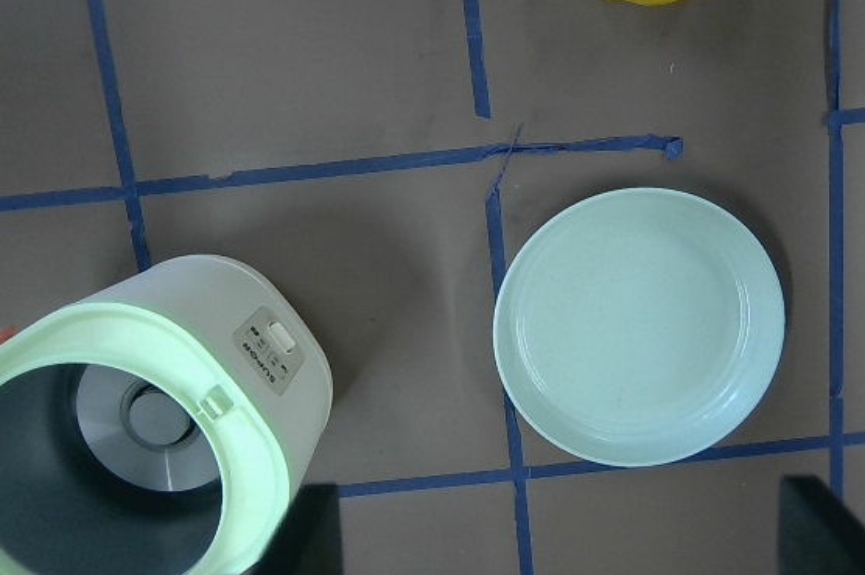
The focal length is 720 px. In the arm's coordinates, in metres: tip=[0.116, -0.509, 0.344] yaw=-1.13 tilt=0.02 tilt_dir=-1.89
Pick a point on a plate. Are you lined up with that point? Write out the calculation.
Plate: at (641, 308)
Where the gripper would land: (510, 253)
Gap right in the picture ≈ 0.090 m
Gap up in the picture ≈ -0.040 m
Picture right, in the arm's axes = (cos(yaw), sin(yaw)) = (cos(-1.13), sin(-1.13)) = (0.427, -0.904)
Picture up, in the arm's axes = (-sin(yaw), cos(yaw)) = (0.904, 0.427)
Move = gap right × picture right + gap up × picture up = 0.090 × (0.427, -0.904) + (-0.040) × (0.904, 0.427) = (0.002, -0.098) m
New position = tip + move = (0.116, -0.509) + (0.002, -0.098) = (0.118, -0.607) m
Distance to move = √(0.002² + (-0.098)²) = 0.098 m
Lined up (within 0.02 m)? 0.098 ≥ 0.02, so no
